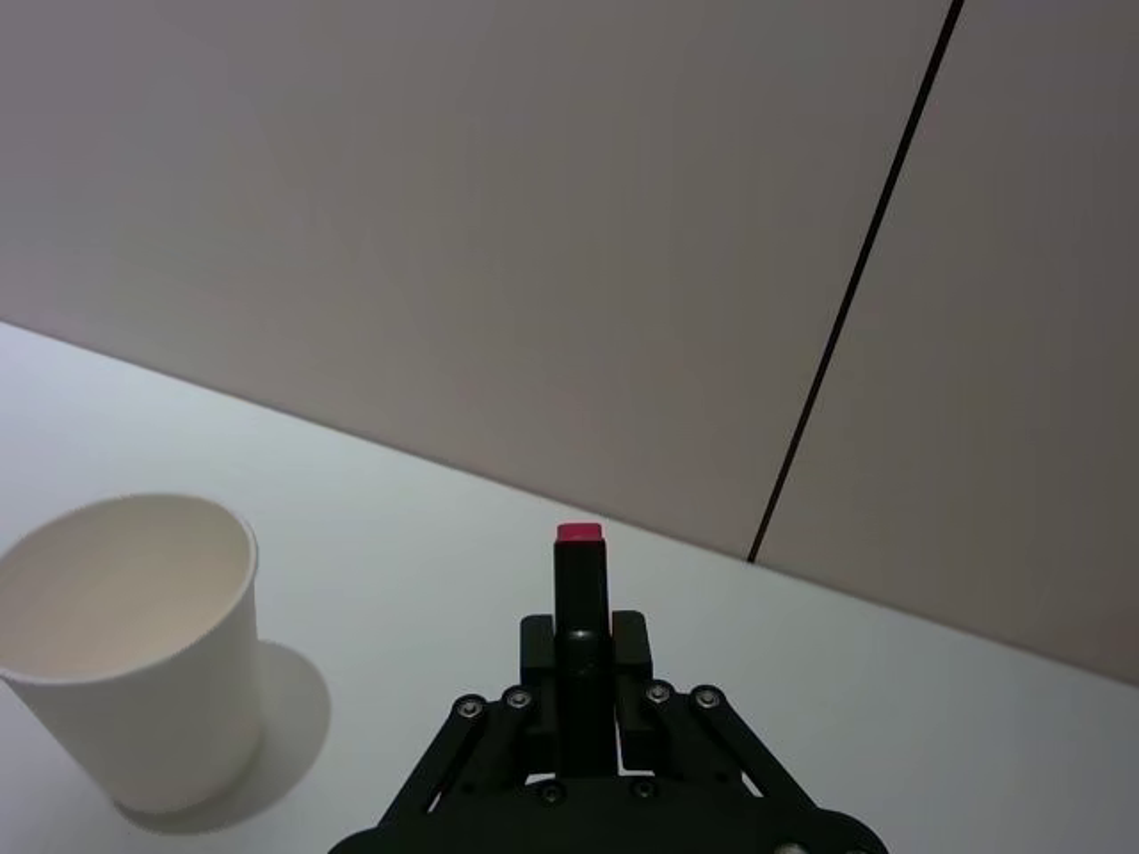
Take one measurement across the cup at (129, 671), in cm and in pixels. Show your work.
Real size ≈ 13.1 cm
Edges: (124, 497), (134, 810)
Size in the image = √((134 - 124)² + (810 - 497)²) = 313 px
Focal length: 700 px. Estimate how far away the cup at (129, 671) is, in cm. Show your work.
Distance = focal length · real size / size in the image = 700 · 13.1 / 313 = 29.3 cm
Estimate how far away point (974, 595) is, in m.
0.425
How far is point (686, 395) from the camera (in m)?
0.418
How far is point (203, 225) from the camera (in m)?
0.462
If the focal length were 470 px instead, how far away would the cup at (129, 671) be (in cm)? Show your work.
Distance = focal length · real size / size in the image = 470 · 13.1 / 313 = 19.7 cm
